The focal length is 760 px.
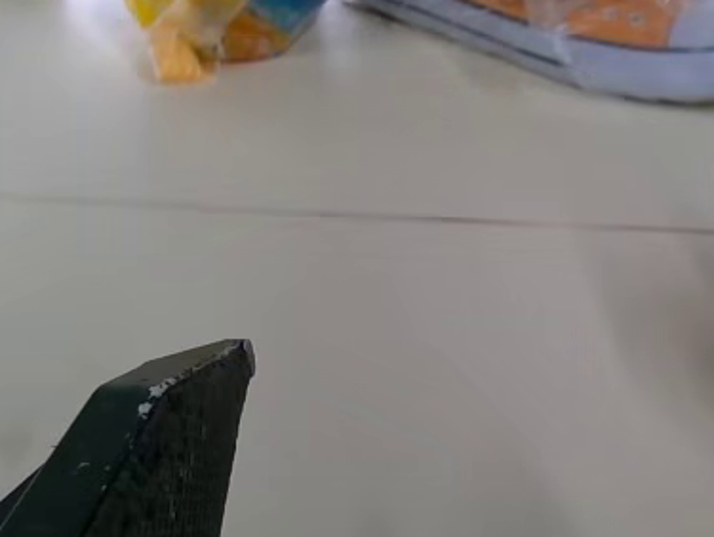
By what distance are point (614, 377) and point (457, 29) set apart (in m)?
0.304

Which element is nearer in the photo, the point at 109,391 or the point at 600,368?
the point at 109,391

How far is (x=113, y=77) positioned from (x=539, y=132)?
0.699 ft

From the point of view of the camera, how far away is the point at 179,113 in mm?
361

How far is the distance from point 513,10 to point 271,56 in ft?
0.460

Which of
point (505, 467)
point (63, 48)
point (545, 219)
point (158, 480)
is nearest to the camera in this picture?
point (158, 480)

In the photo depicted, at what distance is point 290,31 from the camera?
43.0 cm

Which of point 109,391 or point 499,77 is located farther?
point 499,77

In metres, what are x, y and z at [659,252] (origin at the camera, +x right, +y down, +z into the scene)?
(0.117, -0.007, 0.281)

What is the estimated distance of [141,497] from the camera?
6.9 centimetres

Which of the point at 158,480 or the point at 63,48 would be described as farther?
the point at 63,48

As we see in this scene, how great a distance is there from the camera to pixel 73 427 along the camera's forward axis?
72 mm

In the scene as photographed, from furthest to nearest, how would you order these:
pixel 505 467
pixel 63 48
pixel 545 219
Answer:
pixel 63 48 → pixel 545 219 → pixel 505 467

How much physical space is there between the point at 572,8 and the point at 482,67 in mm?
60

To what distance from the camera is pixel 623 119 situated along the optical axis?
1.298 ft

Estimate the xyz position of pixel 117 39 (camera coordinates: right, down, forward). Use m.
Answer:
(-0.129, -0.125, 0.432)

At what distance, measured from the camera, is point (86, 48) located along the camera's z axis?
418mm

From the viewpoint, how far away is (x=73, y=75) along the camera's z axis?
0.389m

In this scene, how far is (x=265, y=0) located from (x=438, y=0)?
0.115m

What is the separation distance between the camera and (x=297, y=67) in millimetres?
418

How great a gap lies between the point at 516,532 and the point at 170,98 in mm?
279

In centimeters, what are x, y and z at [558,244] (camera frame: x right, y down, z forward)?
(7.7, -0.9, 28.2)

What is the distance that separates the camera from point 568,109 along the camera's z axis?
0.400 m
